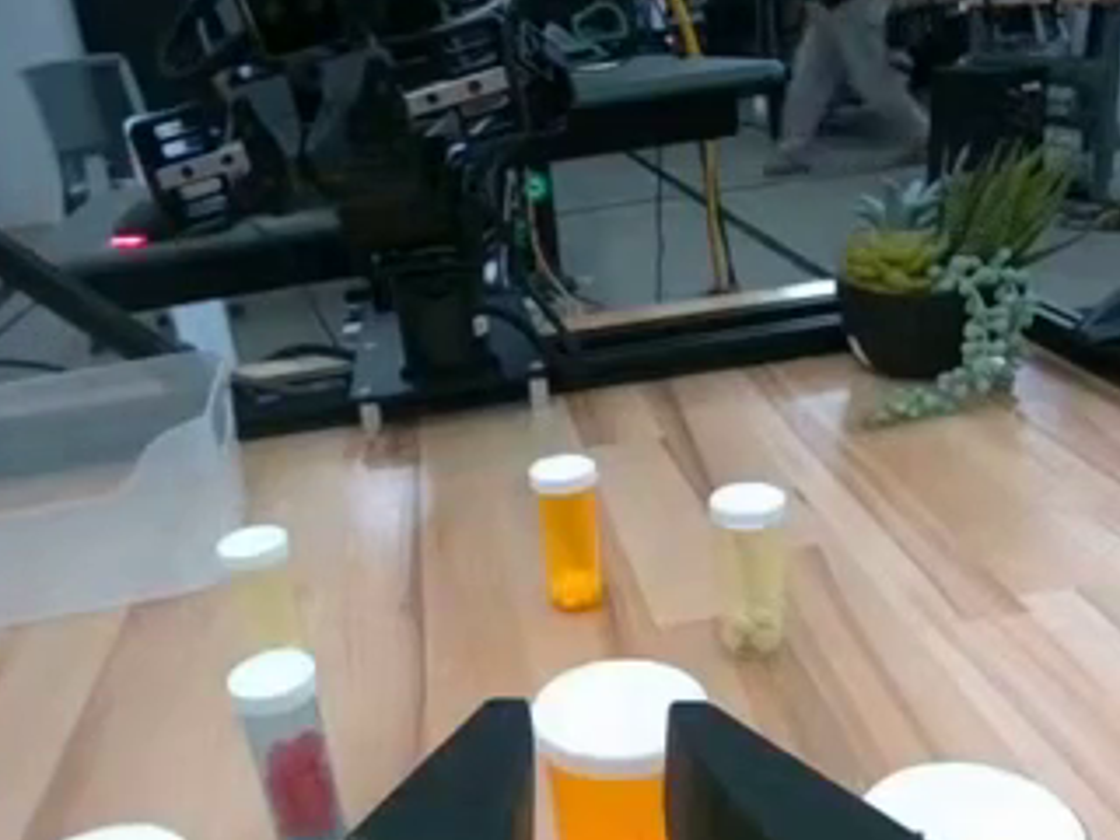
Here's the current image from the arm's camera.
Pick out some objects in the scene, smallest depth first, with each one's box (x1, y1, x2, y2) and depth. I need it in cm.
1. clear bottle with yellow contents: [707, 483, 788, 658]; 40.1 cm
2. clear bottle with yellow contents: [528, 455, 606, 612]; 46.2 cm
3. potted succulent plant: [840, 147, 1071, 424]; 66.0 cm

